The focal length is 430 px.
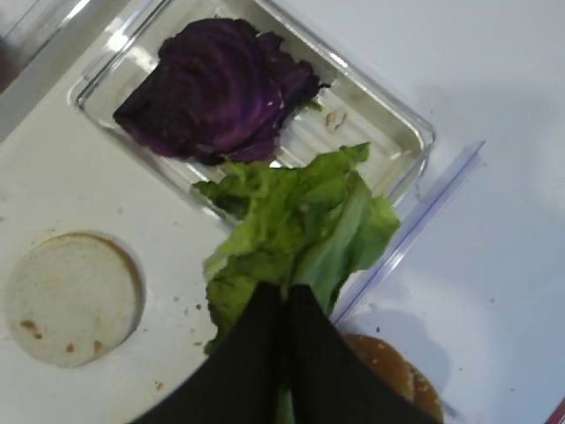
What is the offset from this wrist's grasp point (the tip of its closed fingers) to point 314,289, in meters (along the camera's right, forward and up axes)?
(0.009, 0.003, 0.007)

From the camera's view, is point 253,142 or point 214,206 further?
point 214,206

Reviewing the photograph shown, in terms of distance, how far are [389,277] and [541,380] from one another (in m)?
0.13

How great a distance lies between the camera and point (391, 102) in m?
0.33

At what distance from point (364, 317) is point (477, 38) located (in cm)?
22.8

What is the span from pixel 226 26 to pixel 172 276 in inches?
7.05

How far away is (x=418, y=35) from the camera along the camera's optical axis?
331mm

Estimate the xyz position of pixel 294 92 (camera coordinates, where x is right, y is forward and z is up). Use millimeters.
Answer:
(6, 292, 72)

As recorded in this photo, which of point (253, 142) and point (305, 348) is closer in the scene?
point (305, 348)

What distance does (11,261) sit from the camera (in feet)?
1.03

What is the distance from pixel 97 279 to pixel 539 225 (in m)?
0.32

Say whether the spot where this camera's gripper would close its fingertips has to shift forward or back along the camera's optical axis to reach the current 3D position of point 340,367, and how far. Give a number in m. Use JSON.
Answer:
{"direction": "back", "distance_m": 0.043}

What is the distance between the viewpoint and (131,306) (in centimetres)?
30.0

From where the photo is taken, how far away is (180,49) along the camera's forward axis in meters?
0.29

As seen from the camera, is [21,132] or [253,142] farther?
[21,132]

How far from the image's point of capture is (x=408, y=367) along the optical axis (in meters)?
0.25

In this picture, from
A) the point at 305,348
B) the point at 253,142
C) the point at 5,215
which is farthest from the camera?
the point at 5,215

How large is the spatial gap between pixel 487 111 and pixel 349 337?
198 mm

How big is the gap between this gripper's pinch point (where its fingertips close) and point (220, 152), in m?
0.18

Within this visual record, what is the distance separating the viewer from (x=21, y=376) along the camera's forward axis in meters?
0.31

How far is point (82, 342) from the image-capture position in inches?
11.75

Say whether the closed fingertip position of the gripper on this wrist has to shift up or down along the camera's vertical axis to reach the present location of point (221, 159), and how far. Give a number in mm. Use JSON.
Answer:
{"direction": "up", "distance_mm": 60}

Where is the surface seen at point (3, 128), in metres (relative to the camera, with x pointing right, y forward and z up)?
(-0.205, 0.316, 0.051)

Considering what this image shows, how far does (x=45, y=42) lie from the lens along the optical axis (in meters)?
0.32

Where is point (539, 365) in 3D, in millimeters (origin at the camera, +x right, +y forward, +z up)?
(187, 318, -122)

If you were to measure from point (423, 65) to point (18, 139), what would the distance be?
30.5cm

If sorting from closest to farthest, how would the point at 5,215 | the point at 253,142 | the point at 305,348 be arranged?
the point at 305,348, the point at 253,142, the point at 5,215
